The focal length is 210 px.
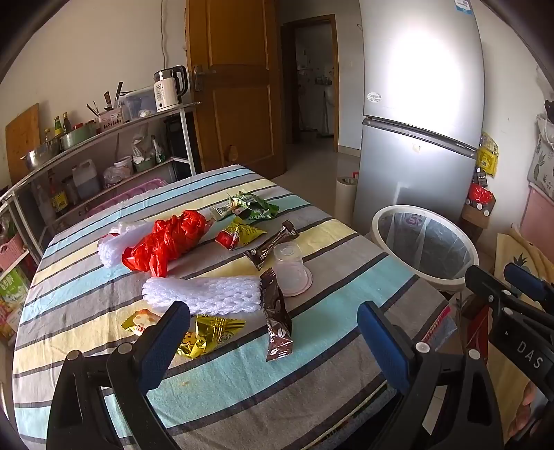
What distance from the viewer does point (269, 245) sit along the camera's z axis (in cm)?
24.5

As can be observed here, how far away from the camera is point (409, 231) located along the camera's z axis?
0.441 metres

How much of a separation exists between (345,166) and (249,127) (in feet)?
3.814

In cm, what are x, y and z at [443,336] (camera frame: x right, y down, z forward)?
(18.8, 10.5, 16.3)

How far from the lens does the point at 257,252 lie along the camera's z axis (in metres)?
0.238

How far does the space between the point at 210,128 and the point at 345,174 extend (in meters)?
1.282

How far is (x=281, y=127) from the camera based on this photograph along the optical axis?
161.6 cm

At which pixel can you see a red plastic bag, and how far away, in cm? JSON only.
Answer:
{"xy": [166, 240], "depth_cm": 23.0}

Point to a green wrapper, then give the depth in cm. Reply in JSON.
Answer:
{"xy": [252, 205], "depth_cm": 28.2}

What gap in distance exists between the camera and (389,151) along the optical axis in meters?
0.685

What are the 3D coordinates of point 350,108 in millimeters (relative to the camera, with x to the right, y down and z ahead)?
(921, -1621, 2095)

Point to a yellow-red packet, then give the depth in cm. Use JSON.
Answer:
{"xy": [239, 233], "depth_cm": 26.4}

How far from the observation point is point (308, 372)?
143mm

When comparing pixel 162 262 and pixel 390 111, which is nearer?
pixel 162 262

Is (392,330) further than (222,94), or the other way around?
(222,94)

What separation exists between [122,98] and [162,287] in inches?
50.38

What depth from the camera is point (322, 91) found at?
308.3 centimetres

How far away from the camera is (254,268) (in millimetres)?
242

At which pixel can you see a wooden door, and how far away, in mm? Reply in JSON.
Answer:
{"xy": [239, 86], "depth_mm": 1156}

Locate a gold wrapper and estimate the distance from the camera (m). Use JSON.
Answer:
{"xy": [208, 334], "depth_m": 0.141}

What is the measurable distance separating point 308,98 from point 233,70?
241.7 centimetres

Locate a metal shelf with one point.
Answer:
(103, 134)

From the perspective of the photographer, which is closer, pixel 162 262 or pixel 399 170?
pixel 162 262
